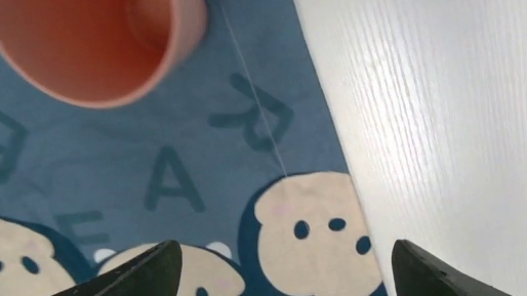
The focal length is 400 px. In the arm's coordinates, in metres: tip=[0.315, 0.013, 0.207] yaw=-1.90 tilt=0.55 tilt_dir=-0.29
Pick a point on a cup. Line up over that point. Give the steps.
Cup: at (93, 18)
Where the gripper would land: (292, 144)
Error right in the picture: about -0.121 m
Error up in the picture: about 0.088 m
Picture right, in the arm's axes = (cos(yaw), sin(yaw)) = (cos(-1.90), sin(-1.90)) = (-0.323, -0.946)
Picture up, in the arm's axes = (-sin(yaw), cos(yaw)) = (0.946, -0.323)
Move = error right * picture right + error up * picture up = -0.121 * (-0.323, -0.946) + 0.088 * (0.946, -0.323) = (0.122, 0.086) m
New position = tip + move = (0.315, 0.013) + (0.122, 0.086) = (0.437, 0.099) m
Length of the move = sqrt(0.122^2 + 0.086^2) = 0.149 m
Lined up before the move (within 0.02 m)? 0.149 >= 0.02, so no
